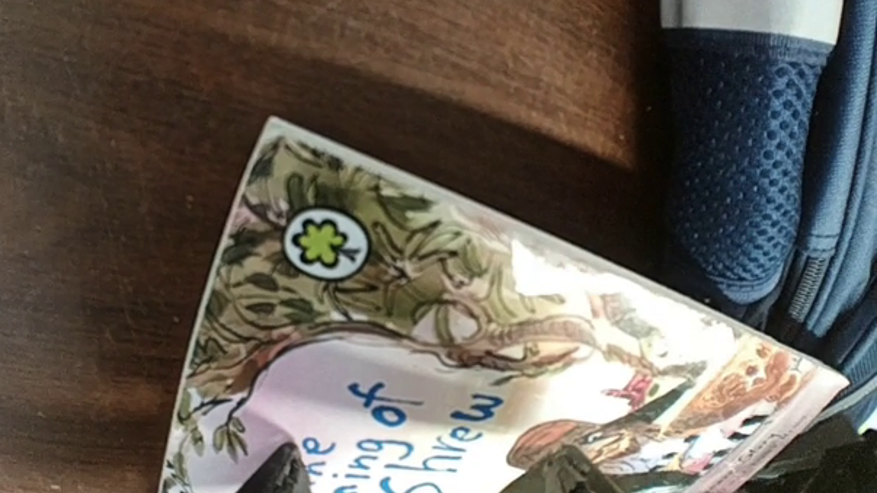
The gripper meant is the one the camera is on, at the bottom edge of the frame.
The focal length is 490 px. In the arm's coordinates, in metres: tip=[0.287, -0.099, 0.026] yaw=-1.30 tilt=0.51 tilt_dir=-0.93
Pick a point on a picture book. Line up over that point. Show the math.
Picture book: pixel (426, 346)
Where the gripper would land: (419, 458)
Error right in the image ≈ -0.001 m
Error up in the image ≈ 0.031 m
Image right, in the arm's axes = (cos(yaw), sin(yaw)) = (cos(-1.30), sin(-1.30)) = (0.267, -0.964)
Image up, in the arm's axes = (-sin(yaw), cos(yaw)) = (0.964, 0.267)
Move = error right * image right + error up * image up = -0.001 * (0.267, -0.964) + 0.031 * (0.964, 0.267) = (0.030, 0.009) m
Goal = tip + move = (0.287, -0.099) + (0.030, 0.009) = (0.317, -0.090) m
Length of the move = sqrt(0.030^2 + 0.009^2) = 0.031 m
Lined up before the move (within 0.02 m)? 0.031 >= 0.02, so no
